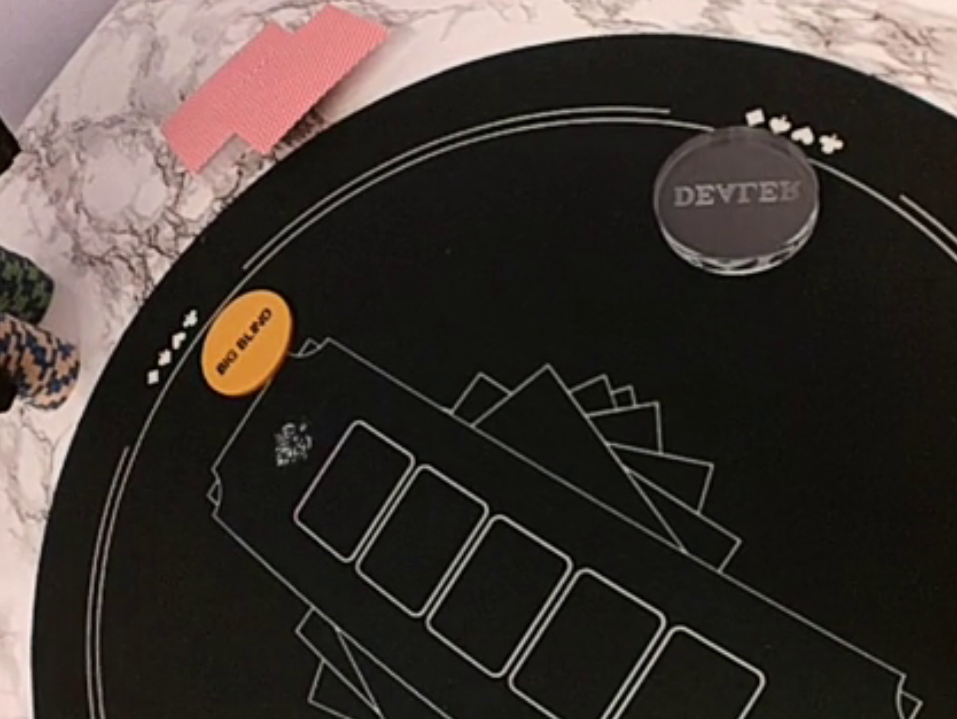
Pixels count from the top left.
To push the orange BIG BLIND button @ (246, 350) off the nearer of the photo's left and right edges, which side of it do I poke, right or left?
right

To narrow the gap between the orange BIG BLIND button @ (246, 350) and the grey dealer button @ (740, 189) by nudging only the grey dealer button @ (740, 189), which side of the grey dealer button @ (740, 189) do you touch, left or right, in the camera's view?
right

